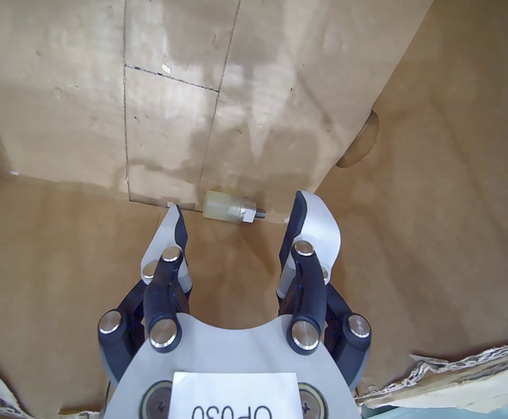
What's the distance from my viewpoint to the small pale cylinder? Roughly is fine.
17 centimetres

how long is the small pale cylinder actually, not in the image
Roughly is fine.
6 centimetres

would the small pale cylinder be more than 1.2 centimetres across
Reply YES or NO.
YES

